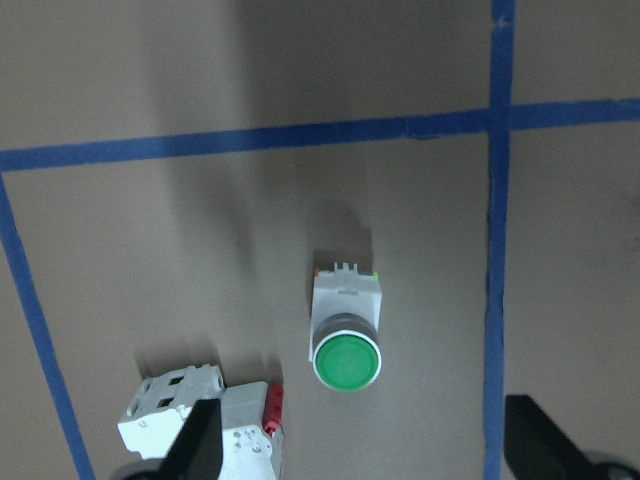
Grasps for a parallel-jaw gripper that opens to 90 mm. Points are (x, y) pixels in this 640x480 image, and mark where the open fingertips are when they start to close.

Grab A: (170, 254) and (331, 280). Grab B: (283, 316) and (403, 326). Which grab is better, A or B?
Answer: B

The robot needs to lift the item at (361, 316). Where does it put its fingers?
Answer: [[287, 324], [409, 312]]

